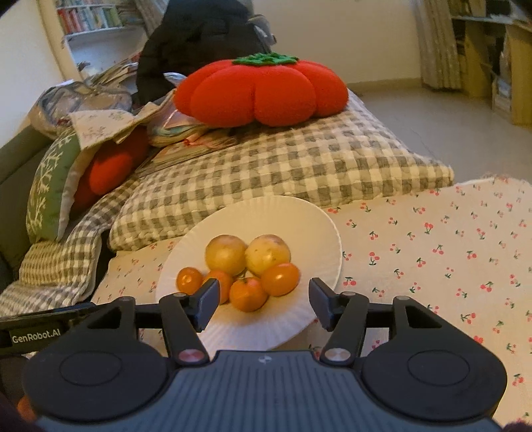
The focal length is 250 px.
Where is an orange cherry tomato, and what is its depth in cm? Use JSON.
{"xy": [279, 279], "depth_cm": 22.9}
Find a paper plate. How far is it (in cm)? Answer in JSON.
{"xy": [311, 236], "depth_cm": 26.7}
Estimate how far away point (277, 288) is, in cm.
23.0
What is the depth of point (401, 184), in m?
0.31
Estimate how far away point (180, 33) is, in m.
0.86
